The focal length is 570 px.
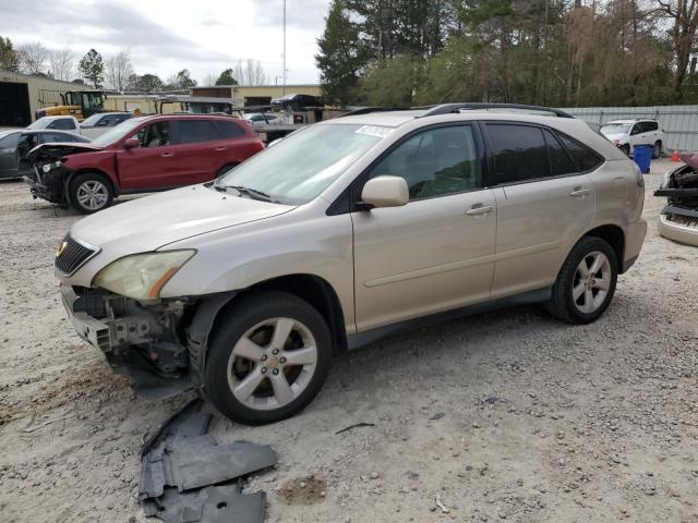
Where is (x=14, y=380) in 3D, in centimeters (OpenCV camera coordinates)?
(-224, 80, 382)

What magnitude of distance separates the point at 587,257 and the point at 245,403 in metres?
3.02

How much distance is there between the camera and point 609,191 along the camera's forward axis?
461 centimetres

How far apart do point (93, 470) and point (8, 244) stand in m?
6.06

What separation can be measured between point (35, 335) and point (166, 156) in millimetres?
6570

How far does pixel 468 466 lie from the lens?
2.93m

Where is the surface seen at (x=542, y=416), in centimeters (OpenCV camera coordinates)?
(115, 92, 339)

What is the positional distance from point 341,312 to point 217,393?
33.9 inches

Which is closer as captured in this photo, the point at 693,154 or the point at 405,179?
the point at 405,179

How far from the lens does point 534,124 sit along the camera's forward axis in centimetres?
439

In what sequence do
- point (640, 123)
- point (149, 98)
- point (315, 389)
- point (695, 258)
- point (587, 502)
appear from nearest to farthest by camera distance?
point (587, 502) < point (315, 389) < point (695, 258) < point (640, 123) < point (149, 98)

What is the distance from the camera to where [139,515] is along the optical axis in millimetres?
2580

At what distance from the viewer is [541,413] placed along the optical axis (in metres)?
3.42

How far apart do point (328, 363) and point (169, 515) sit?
1224 mm

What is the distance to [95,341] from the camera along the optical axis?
9.80ft

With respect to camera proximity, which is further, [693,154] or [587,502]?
[693,154]

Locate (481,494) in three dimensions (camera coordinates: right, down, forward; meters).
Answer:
(0.64, 1.12, 2.73)

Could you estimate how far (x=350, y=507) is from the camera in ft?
8.70

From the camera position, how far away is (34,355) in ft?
13.7

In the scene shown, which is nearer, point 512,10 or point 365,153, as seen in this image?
point 365,153

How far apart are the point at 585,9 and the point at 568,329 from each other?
30805 millimetres

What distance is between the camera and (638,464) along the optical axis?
2.95 m

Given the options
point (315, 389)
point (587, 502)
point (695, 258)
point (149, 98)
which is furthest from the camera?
point (149, 98)
